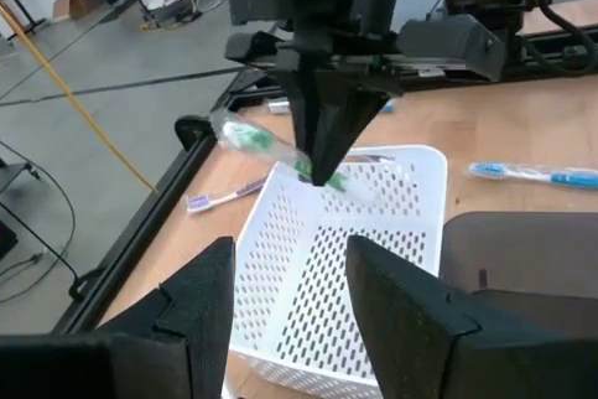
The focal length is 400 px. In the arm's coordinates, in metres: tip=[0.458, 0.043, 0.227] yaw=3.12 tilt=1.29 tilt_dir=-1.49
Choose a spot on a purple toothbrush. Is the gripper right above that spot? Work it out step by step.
Purple toothbrush: at (203, 202)
Where the gripper would land: below the picture
Gap right in the picture ~ -0.144 m
Gap up in the picture ~ 0.298 m
Picture right, in the arm's axes = (cos(yaw), sin(yaw)) = (cos(3.12), sin(3.12)) = (-1.000, 0.022)
Picture up, in the arm's axes = (-sin(yaw), cos(yaw)) = (-0.022, -1.000)
Move = gap right * picture right + gap up * picture up = -0.144 * (-1.000, 0.022) + 0.298 * (-0.022, -1.000) = (0.137, -0.301) m
Goal = tip + move = (0.458, 0.043) + (0.137, -0.301) = (0.595, -0.258) m
Distance to move = sqrt(0.137**2 + (-0.301)**2) = 0.331 m
Lined up (within 0.02 m)? 0.331 >= 0.02, so no
